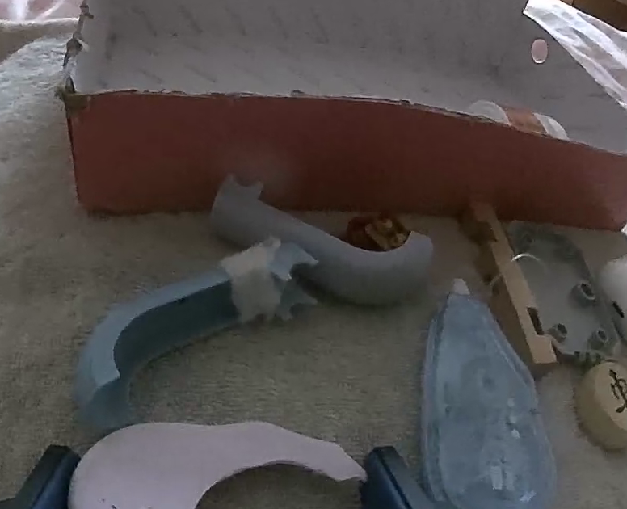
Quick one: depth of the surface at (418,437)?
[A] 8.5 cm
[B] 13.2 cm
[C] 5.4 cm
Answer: B
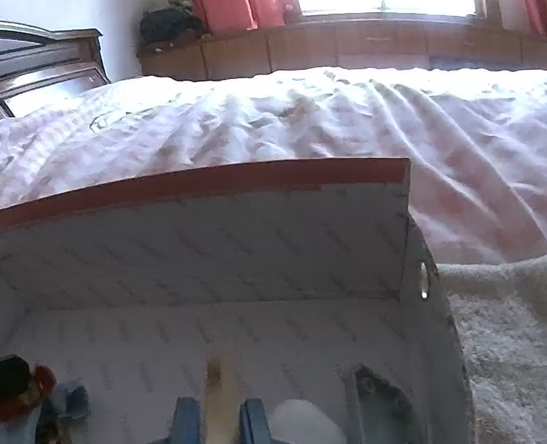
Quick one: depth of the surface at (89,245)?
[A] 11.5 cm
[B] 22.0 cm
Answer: B
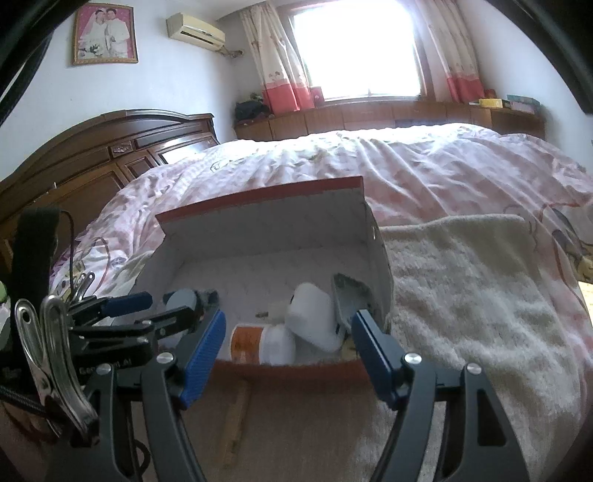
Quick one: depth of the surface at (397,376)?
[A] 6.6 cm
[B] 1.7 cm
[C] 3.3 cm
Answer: A
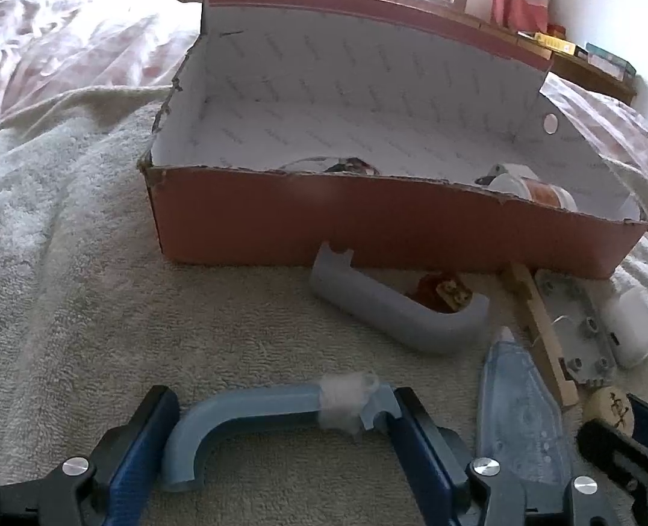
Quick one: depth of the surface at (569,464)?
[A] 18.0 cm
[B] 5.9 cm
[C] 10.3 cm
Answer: C
